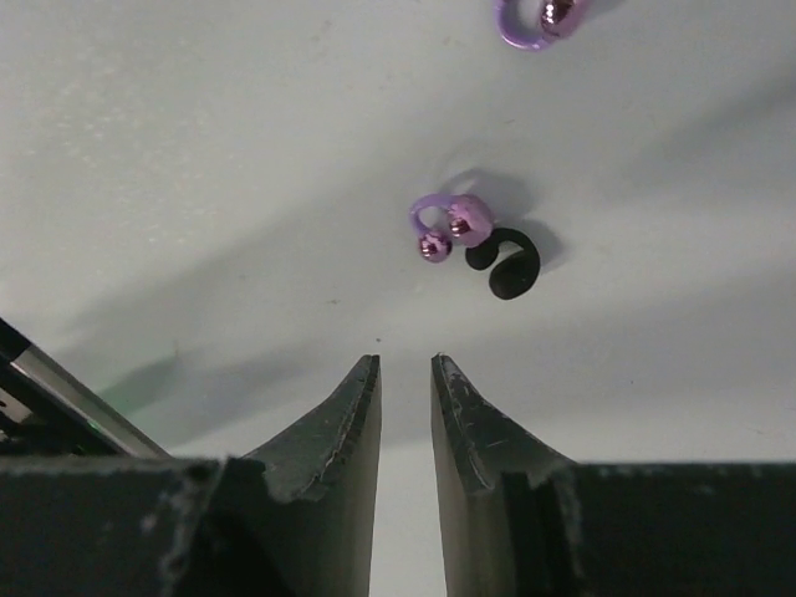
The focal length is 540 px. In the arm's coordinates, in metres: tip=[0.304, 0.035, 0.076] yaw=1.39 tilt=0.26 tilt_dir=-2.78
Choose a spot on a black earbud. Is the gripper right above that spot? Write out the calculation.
Black earbud: at (514, 274)
Where the gripper would land: (426, 258)
Offset right in the image ~ 0.031 m
Offset up in the image ~ -0.003 m
Image right, in the arm's axes = (cos(yaw), sin(yaw)) = (cos(1.39), sin(1.39)) = (0.180, 0.984)
Image up, in the arm's axes = (-sin(yaw), cos(yaw)) = (-0.984, 0.180)
Move = offset right * image right + offset up * image up = 0.031 * (0.180, 0.984) + (-0.003) * (-0.984, 0.180) = (0.009, 0.030) m
Target = tip + move = (0.304, 0.035) + (0.009, 0.030) = (0.313, 0.065) m
Length of the move = sqrt(0.009**2 + 0.030**2) = 0.031 m
Lined up (within 0.02 m)? 0.031 >= 0.02, so no
